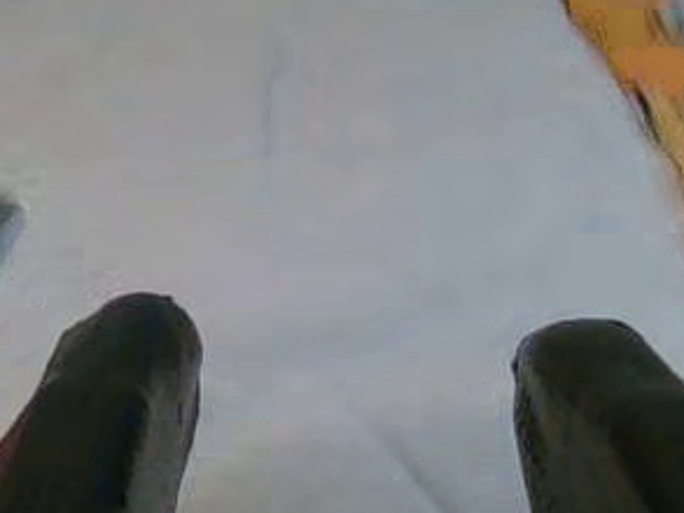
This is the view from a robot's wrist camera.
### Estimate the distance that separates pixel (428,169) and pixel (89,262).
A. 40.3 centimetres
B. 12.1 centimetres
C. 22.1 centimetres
C

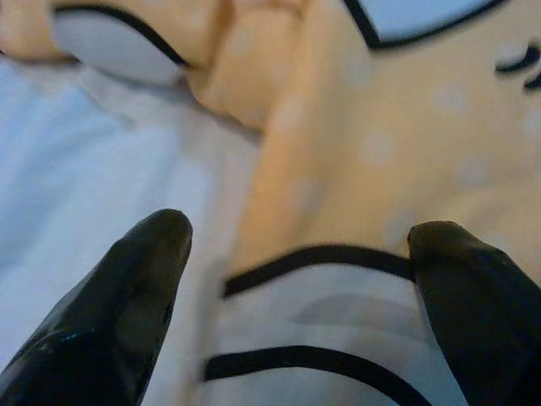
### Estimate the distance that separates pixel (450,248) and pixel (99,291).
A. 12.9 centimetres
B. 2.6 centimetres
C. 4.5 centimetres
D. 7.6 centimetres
D

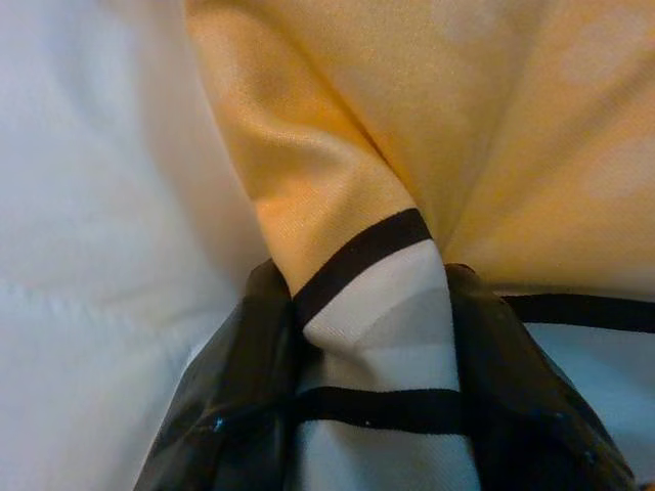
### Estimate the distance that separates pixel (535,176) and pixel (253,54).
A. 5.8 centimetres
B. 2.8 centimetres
A

